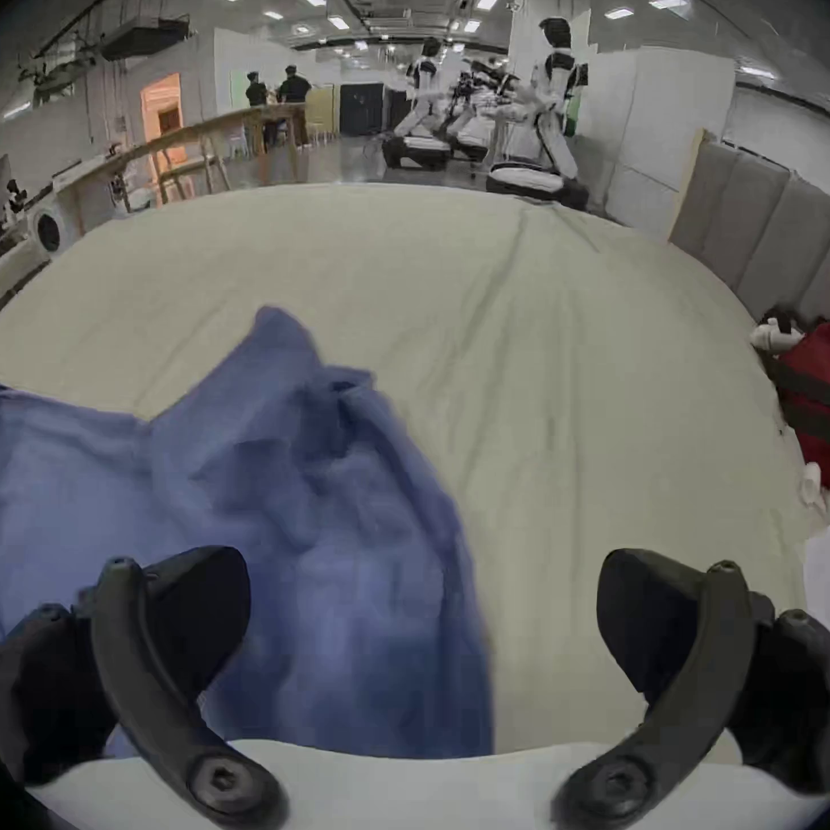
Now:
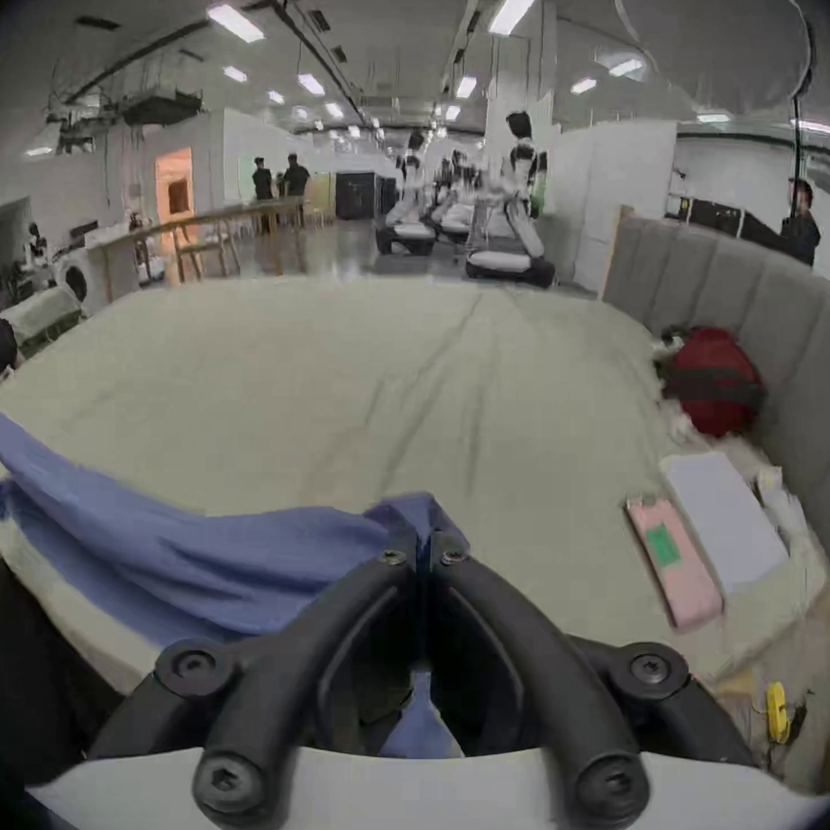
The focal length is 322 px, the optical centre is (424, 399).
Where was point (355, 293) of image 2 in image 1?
[342, 204]
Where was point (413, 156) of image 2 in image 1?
[428, 62]
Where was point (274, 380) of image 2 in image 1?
[171, 374]
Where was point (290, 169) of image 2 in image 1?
[288, 81]
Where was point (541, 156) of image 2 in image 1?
[581, 68]
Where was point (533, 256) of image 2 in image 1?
[565, 177]
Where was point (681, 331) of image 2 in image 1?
[796, 318]
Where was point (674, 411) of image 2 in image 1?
[794, 444]
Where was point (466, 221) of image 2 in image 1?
[485, 137]
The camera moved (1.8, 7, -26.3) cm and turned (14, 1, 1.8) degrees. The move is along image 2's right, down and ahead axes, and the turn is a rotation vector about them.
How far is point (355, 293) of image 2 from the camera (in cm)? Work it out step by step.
Same point in image 1: (342, 204)
Lens distortion: too large to triangulate
Depth ≈ 88.0 cm
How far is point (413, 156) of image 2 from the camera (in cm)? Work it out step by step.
Same point in image 1: (428, 62)
Lens distortion: too large to triangulate
Depth ≈ 288.2 cm
